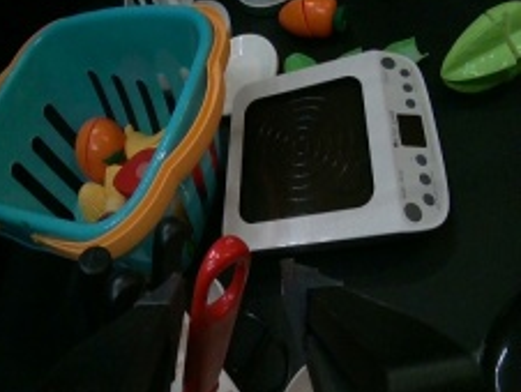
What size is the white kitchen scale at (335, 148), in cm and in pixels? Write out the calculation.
True size ≈ 17.9 cm
Edge pixels: (228, 160), (436, 137)
Size in pixels = √((436 - 228)² + (160 - 137)²) = 209 px
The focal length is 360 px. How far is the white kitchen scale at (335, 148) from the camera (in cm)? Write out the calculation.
Distance = focal length · true size / size in pixels = 360 · 17.9 / 209 = 30.8 cm
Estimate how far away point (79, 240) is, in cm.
23.8
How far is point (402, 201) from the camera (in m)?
0.27
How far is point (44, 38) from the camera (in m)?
0.39
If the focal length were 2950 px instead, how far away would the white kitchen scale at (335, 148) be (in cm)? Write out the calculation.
Distance = focal length · true size / size in pixels = 2950 · 17.9 / 209 = 252.7 cm
